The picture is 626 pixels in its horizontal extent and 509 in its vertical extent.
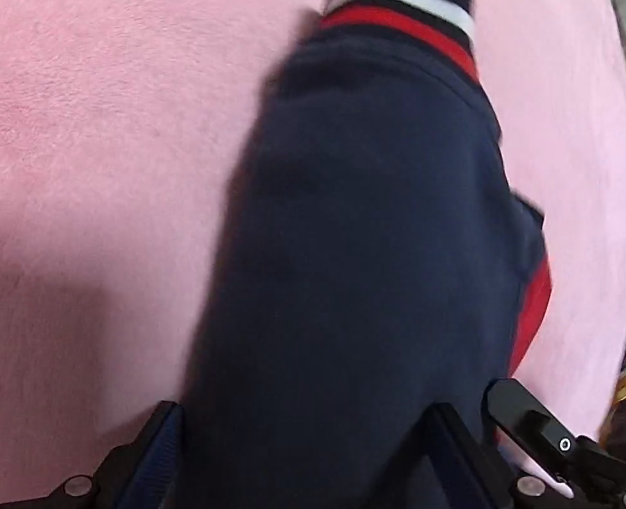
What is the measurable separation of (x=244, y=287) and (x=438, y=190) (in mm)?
70

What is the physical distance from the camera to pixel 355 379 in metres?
0.110

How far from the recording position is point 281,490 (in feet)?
0.337

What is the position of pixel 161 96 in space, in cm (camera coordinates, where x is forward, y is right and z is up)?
(12.7, -5.4, 5.8)

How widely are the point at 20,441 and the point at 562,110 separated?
0.514 m

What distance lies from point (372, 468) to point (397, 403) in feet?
0.073

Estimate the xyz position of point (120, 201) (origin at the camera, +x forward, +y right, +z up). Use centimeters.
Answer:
(11.8, -6.3, 1.9)

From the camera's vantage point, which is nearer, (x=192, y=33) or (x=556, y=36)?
(x=192, y=33)

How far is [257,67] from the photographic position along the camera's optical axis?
15.0 cm

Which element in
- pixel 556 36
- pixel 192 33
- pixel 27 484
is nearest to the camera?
pixel 27 484

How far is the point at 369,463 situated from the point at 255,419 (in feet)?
0.123

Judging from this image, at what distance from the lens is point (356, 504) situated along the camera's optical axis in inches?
4.12

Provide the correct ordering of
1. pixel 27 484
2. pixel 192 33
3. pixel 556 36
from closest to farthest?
pixel 27 484 < pixel 192 33 < pixel 556 36

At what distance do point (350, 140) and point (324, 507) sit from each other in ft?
0.377

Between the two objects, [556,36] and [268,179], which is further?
[556,36]

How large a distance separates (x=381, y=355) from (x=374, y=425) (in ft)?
0.070

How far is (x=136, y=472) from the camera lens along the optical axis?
75 millimetres

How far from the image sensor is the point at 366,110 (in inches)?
4.85

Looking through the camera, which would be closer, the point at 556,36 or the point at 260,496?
the point at 260,496

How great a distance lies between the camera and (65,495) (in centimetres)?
5.9

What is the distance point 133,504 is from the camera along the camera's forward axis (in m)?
0.069

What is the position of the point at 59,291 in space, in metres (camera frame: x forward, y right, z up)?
(0.106, -0.080, -0.009)

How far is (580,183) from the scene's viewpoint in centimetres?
37.1
